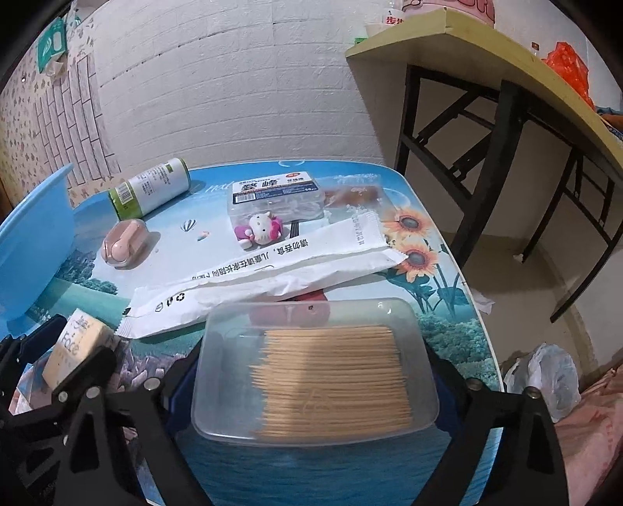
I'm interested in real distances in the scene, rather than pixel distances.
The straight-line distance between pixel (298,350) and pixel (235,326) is 0.029m.
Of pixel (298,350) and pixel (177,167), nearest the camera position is pixel (298,350).
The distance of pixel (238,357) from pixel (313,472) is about 0.062m.
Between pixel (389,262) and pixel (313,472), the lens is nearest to pixel (313,472).
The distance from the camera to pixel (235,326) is 0.098m.
